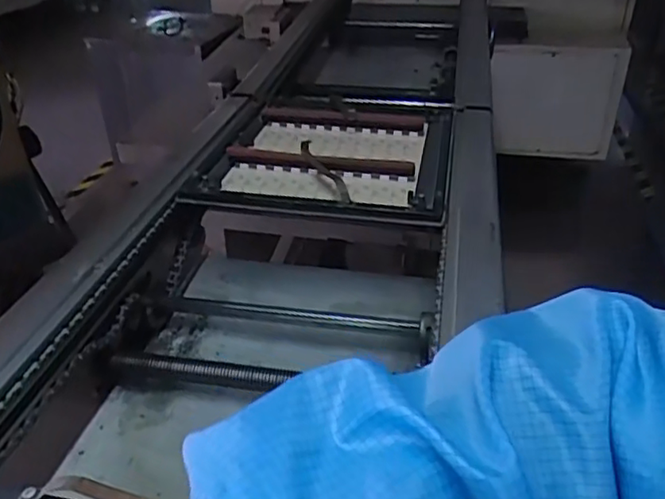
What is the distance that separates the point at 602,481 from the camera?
27.9cm

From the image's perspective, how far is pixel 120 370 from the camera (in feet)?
1.794

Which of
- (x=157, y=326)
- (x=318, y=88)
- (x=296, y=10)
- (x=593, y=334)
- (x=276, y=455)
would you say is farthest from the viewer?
(x=296, y=10)

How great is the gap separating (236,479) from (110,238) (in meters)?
0.375

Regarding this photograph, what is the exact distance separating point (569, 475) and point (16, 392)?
0.350m

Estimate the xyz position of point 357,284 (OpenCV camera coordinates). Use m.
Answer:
(0.028, 0.039, 0.690)

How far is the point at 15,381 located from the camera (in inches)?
16.62

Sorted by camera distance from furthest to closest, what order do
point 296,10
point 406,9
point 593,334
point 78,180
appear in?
point 78,180
point 406,9
point 296,10
point 593,334

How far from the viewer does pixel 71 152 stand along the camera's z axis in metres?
2.065

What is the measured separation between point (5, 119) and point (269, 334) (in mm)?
307

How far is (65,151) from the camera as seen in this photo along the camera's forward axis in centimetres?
206.4

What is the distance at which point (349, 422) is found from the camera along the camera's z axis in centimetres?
27.2

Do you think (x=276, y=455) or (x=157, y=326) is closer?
(x=276, y=455)

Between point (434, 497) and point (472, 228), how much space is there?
367 mm

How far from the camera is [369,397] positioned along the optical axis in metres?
0.271

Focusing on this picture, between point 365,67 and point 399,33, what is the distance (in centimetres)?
10.0

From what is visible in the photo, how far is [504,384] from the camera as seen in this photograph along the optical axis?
29.9 centimetres

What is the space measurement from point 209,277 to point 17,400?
302 millimetres

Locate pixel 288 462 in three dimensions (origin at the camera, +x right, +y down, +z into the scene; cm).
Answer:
(-1.7, 8.3, 23.9)

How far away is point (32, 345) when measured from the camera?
44.5 cm

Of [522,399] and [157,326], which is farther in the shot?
[157,326]

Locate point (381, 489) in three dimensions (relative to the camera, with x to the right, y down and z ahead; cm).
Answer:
(2.0, 9.6, 24.6)

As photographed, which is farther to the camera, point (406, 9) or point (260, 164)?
point (406, 9)
